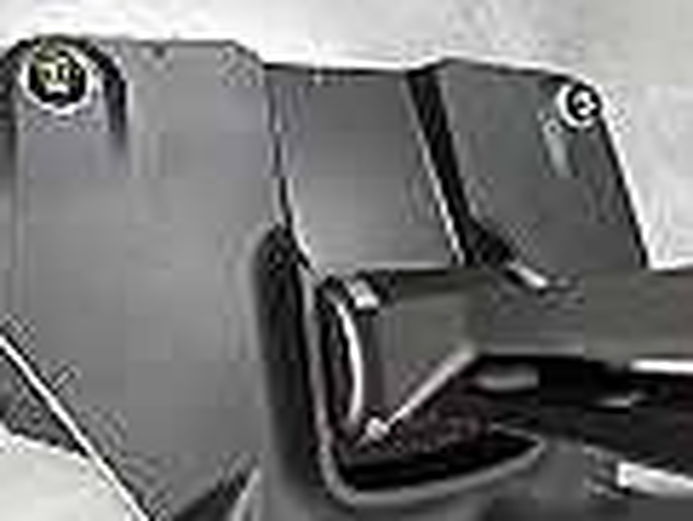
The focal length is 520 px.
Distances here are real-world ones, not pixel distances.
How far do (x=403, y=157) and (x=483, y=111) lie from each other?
103 millimetres

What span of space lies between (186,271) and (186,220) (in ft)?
0.144

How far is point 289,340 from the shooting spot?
411mm

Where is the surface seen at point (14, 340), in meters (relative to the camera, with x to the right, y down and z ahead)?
(-0.236, 0.057, 0.362)

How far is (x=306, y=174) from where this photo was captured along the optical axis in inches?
20.22

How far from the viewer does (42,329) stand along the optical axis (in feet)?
1.215

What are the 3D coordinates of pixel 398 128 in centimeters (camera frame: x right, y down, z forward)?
(5.7, -14.6, 57.8)

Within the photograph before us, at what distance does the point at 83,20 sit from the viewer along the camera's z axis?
2.340 feet

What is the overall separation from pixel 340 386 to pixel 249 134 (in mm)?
239

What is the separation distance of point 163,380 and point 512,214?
0.376 meters

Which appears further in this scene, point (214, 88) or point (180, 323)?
point (214, 88)

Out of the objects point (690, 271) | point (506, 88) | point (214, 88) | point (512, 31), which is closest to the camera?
point (690, 271)

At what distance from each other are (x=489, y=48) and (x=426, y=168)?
0.535 metres

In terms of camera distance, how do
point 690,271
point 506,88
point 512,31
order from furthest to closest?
1. point 512,31
2. point 506,88
3. point 690,271

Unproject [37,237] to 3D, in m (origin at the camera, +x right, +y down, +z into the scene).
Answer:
(-0.233, -0.017, 0.384)

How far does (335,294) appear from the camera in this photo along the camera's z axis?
0.372m

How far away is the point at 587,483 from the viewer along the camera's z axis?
499mm

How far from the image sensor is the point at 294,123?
532 mm

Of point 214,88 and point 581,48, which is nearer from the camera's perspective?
point 214,88

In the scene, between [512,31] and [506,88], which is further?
[512,31]

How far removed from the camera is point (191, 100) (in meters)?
0.454

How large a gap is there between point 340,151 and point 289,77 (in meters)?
0.100

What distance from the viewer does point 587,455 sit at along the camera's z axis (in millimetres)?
506
